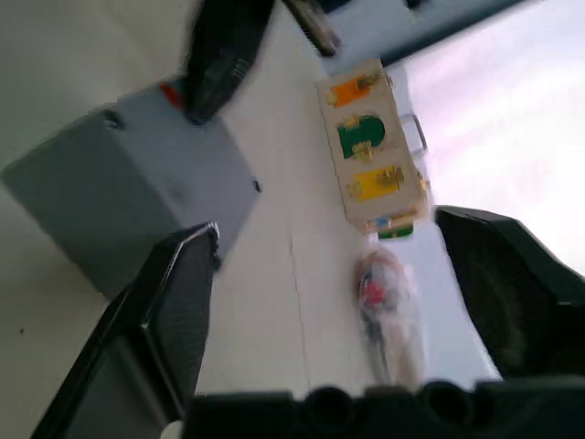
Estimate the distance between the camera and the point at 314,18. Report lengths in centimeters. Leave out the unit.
16.7

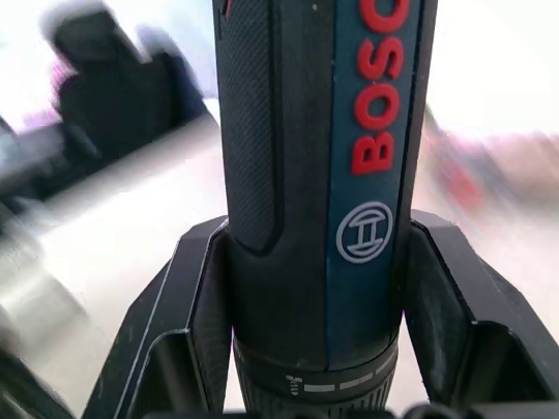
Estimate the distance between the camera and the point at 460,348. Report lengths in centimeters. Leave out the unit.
6.1

